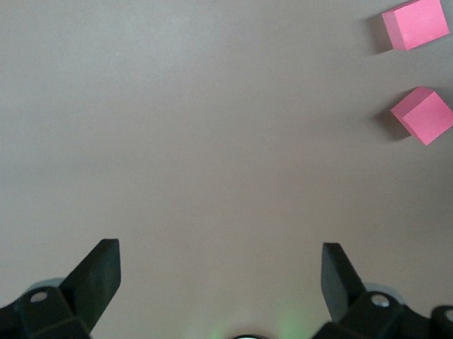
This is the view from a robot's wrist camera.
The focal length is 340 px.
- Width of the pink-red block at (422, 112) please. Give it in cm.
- Approx. 6.4 cm
